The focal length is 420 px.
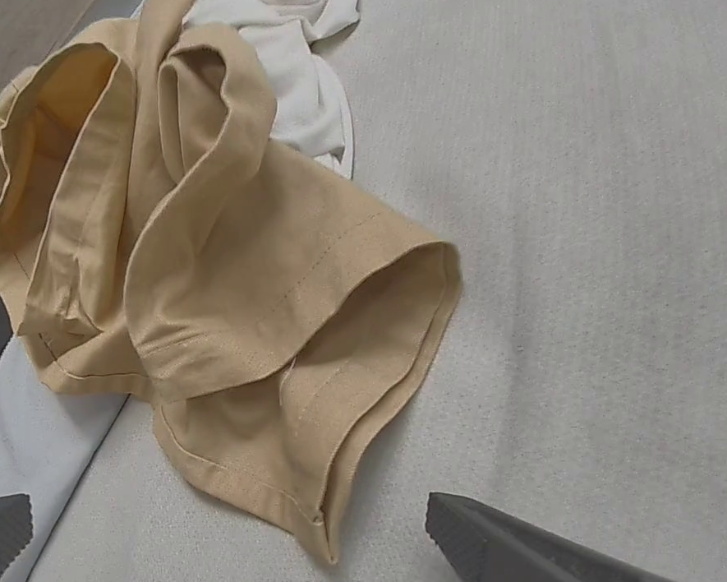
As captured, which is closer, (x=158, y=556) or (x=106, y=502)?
(x=158, y=556)

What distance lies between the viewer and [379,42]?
21.2 centimetres

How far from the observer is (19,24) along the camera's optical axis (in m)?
0.527

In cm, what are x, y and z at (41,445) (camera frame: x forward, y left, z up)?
(20.3, 19.2, -10.0)

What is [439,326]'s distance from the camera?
0.135m

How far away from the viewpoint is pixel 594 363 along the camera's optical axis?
0.362 ft

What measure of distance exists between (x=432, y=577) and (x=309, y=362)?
74mm

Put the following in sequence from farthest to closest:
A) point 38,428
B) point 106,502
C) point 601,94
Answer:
point 38,428 → point 106,502 → point 601,94

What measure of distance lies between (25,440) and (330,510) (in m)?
0.227

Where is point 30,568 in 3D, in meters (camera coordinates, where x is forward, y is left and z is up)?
(0.174, 0.186, -0.173)

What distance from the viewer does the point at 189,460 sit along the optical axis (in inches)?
5.71

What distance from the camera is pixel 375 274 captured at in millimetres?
143

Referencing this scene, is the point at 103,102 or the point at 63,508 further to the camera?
the point at 63,508

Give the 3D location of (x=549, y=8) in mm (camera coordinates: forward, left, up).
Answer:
(161, -85, 114)

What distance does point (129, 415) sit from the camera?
195mm

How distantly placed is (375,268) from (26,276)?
24.3 cm

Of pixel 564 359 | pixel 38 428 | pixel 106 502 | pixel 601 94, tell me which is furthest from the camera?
pixel 38 428

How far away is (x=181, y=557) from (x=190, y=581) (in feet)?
0.035

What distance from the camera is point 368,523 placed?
0.120 metres

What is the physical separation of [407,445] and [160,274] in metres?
0.100

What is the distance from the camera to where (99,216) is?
16.6cm

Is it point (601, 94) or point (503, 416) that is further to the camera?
point (601, 94)

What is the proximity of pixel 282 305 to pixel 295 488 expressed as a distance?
0.199ft
